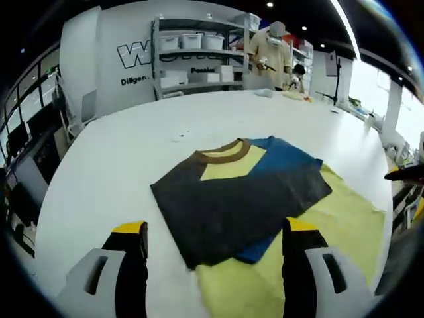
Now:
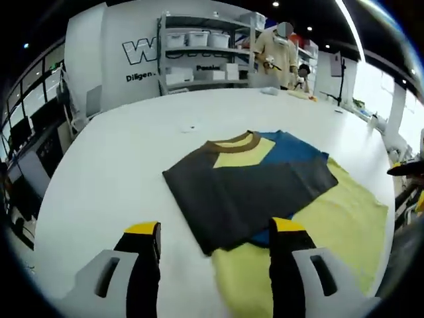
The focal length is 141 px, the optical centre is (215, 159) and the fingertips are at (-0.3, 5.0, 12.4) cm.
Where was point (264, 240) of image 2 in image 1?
[249, 255]
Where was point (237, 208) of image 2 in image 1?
[223, 222]
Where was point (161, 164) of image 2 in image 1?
[149, 176]
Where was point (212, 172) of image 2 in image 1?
[199, 185]
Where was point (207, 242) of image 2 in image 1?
[191, 257]
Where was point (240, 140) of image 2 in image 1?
[229, 148]
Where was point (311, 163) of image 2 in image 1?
[304, 172]
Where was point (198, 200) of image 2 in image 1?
[184, 214]
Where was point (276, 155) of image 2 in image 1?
[266, 164]
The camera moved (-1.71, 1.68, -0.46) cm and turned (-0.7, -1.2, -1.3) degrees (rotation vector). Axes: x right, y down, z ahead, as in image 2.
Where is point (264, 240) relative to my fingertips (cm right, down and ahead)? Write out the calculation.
Match in image 1: (249, 255)
Lens distortion: too large to triangulate
Estimated depth ~ 13.5 cm
Right of the camera ~ 5.6 cm
Down from the camera ~ 9.3 cm
Offset = (right, down, depth) - fingertips = (5.6, 9.3, 13.5) - (-0.3, 5.0, 12.4) = (5.9, 4.3, 1.1) cm
Between the fingers? no
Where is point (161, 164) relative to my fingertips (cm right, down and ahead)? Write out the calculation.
Match in image 1: (149, 176)
Lens distortion: small
Corrected for the turn = (149, 176) rotated by (0.7, 1.2, 1.3) degrees = (152, 173)
Shift in x = 152 - 161 = -9 px, too small to triangulate
Estimated depth ~ 25.4 cm
Right of the camera ~ -10.3 cm
Down from the camera ~ 1.1 cm
Offset = (right, down, depth) - fingertips = (-10.3, 1.1, 25.4) - (-0.3, 5.0, 12.4) = (-10.0, -3.9, 13.0) cm
Between the fingers? no
